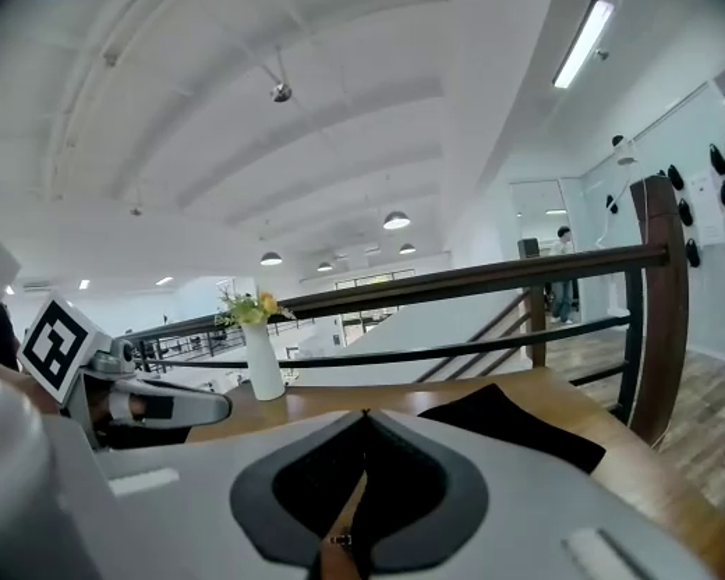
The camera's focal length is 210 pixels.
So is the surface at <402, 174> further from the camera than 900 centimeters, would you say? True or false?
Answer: False
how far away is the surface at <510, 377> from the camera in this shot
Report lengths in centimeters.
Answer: Roughly 46.6 centimeters
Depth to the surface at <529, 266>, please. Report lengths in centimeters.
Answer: Roughly 55.0 centimeters
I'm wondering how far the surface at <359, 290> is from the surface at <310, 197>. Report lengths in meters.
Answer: Roughly 4.801 meters
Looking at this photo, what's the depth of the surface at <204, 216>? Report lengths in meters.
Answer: Roughly 4.591 meters
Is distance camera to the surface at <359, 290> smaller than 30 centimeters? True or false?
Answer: False
